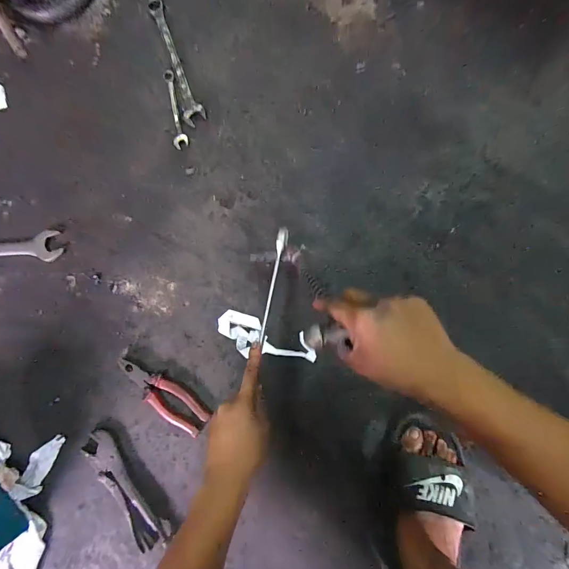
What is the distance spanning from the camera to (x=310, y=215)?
634 mm

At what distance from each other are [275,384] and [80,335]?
0.39 metres

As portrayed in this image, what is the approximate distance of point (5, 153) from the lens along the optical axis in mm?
721

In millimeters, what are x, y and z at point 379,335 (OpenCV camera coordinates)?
(89, 49, 308)

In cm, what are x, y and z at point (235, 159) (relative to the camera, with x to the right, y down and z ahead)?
(-9.8, -24.5, 66.9)

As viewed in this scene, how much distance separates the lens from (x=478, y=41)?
62.5cm

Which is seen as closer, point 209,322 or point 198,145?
point 209,322

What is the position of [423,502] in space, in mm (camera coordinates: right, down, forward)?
(199, 314, 453)

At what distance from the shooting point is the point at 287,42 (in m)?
0.71

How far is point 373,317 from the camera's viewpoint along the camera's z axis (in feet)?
1.02

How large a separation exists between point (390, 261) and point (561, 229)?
280 mm

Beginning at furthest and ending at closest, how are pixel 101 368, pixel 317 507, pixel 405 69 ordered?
pixel 405 69
pixel 101 368
pixel 317 507

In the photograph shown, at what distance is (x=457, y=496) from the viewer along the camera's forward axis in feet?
1.51

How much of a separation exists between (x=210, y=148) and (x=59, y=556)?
0.80m

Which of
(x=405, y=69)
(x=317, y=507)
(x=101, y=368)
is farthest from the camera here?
(x=405, y=69)

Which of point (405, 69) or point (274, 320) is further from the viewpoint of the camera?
point (405, 69)

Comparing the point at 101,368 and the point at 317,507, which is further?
the point at 101,368

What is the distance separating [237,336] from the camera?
23.47 inches

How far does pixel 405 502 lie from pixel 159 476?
0.41 meters

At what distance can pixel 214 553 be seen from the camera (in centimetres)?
31.8

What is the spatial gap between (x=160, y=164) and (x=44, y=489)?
2.113 ft

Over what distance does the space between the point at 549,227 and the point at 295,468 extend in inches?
23.41

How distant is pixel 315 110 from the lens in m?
0.67
